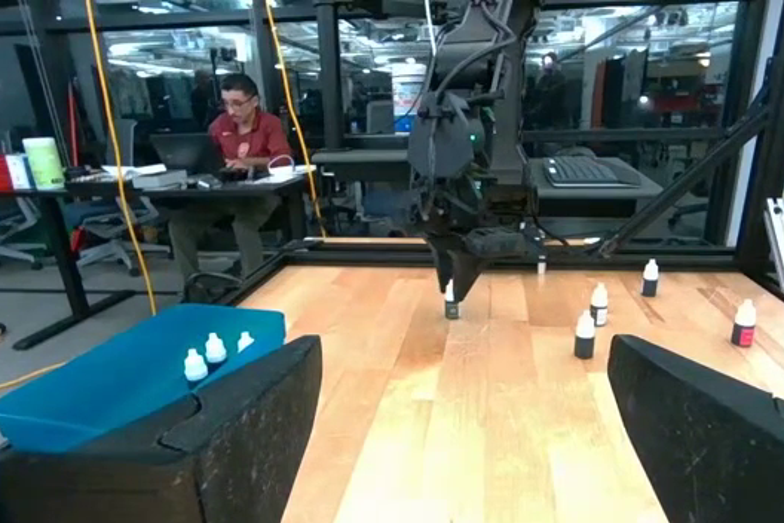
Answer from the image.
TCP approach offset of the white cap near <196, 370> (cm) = 26
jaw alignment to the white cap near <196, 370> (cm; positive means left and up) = (21, -16)
